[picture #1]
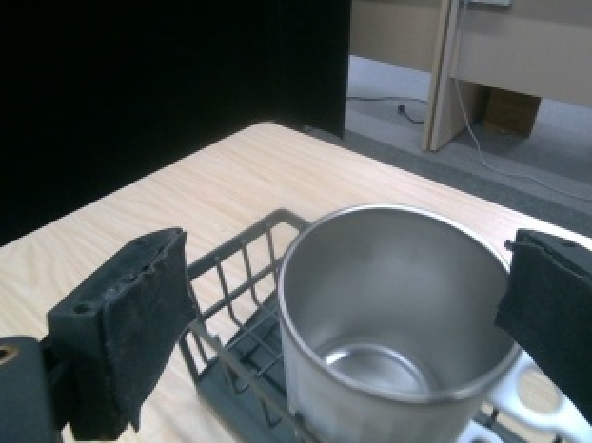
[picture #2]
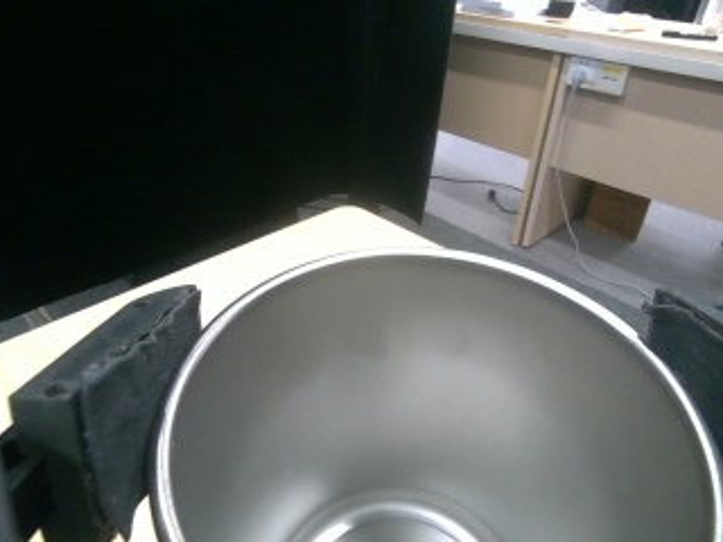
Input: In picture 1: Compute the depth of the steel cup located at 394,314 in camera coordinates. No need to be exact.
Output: 20 cm.
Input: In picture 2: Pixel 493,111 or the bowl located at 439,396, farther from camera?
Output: Pixel 493,111.
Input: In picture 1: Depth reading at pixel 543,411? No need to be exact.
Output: 25 cm.
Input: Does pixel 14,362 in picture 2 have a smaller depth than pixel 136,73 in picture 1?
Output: Yes.
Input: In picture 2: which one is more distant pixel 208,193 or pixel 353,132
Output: Pixel 353,132.
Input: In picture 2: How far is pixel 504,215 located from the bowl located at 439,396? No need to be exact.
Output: 201 cm.
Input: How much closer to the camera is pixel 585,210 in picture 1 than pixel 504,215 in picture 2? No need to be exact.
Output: 62 cm.
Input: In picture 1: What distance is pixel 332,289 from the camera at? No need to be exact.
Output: 19 cm.
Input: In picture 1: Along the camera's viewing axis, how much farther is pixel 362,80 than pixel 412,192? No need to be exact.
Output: 195 cm.
